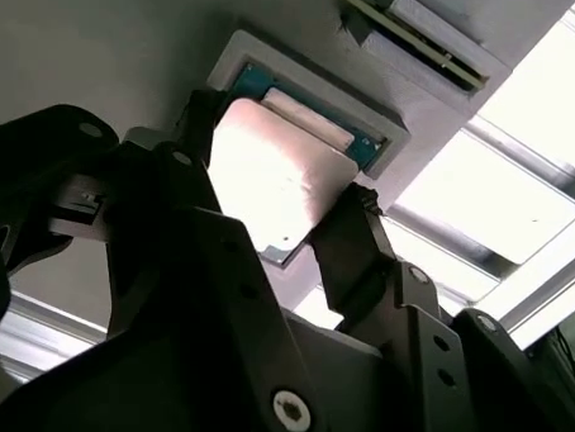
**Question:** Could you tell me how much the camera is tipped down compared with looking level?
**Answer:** 52 deg.

